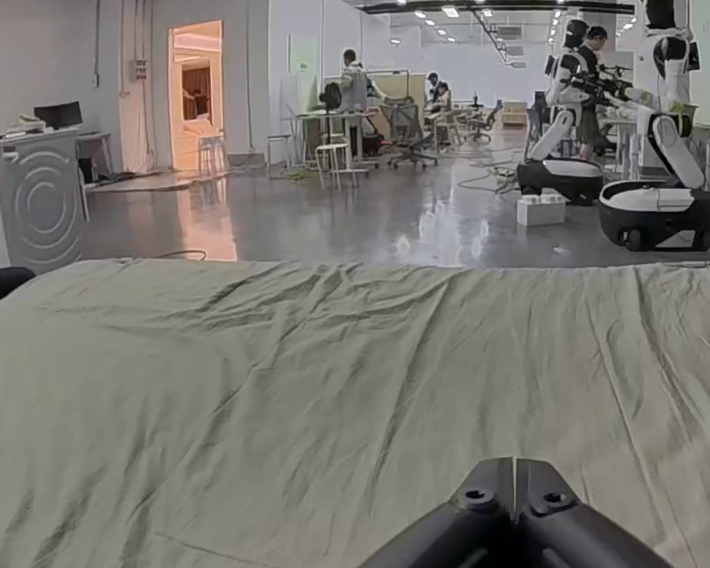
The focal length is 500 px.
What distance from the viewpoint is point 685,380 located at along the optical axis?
0.512 meters

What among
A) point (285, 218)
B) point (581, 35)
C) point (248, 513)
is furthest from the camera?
point (285, 218)

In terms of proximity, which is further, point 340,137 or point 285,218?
point 340,137

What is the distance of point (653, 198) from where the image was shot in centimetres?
235.0

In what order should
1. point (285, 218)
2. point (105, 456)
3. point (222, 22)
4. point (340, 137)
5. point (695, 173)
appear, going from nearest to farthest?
point (105, 456) < point (695, 173) < point (285, 218) < point (340, 137) < point (222, 22)

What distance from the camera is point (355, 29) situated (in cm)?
690.9

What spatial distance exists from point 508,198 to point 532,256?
1.611 meters

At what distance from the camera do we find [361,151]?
19.523ft

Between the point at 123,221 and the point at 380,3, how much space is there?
4.742 meters

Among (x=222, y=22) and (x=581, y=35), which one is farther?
(x=222, y=22)

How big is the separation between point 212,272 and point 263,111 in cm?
625.1

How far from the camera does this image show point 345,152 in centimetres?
560.8

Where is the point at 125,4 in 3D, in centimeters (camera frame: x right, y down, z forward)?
(-367.0, -385.2, 636.4)

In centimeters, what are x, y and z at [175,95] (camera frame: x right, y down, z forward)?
(-284.4, -268.9, 708.6)

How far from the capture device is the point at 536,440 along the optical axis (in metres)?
0.475

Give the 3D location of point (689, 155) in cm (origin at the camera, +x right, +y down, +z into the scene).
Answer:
(182.9, -72.6, 229.5)

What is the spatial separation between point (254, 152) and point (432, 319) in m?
6.674

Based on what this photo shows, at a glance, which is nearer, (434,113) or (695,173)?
(695,173)

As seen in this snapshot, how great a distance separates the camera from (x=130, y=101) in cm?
681.3

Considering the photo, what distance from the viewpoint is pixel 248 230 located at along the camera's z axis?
3.956m

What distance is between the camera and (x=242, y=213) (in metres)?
4.554

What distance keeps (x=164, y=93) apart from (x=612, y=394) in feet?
25.687

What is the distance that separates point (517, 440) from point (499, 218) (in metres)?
3.292
